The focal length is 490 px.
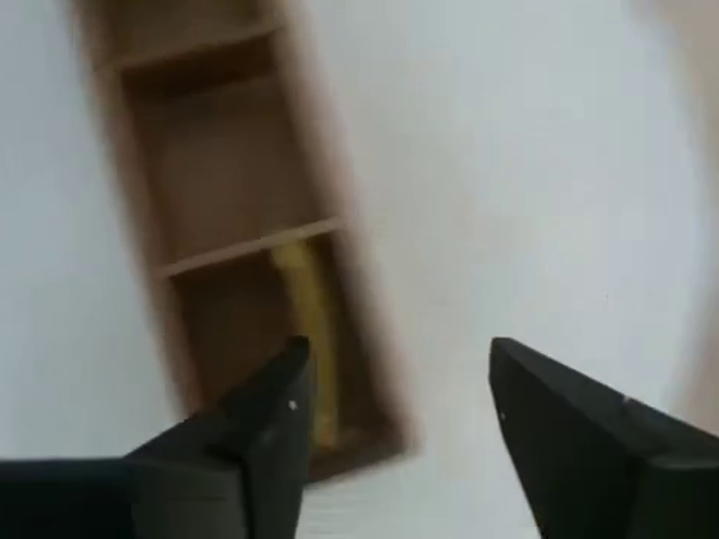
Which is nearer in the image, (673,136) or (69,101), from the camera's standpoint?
(69,101)

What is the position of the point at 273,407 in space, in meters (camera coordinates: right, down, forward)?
(-0.013, 0.021, 0.072)

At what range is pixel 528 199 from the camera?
0.24 metres

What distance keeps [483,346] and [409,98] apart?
0.408 ft

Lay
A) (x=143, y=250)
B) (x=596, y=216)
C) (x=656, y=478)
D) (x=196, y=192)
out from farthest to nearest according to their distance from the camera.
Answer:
1. (x=596, y=216)
2. (x=196, y=192)
3. (x=143, y=250)
4. (x=656, y=478)

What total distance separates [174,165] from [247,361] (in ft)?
0.30

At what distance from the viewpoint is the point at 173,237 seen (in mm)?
214

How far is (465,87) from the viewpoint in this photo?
0.781ft

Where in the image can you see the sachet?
(304, 324)

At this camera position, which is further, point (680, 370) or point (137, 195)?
point (680, 370)

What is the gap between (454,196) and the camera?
0.23 metres

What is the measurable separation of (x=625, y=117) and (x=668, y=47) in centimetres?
4.8

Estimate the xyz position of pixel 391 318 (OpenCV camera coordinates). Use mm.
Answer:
(15, 23, 226)

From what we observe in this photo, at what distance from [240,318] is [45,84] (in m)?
0.14

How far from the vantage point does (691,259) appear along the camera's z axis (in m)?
0.25

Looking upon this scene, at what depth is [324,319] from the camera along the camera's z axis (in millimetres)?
186

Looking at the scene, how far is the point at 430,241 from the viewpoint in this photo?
231 mm

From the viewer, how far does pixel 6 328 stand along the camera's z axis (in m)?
0.21
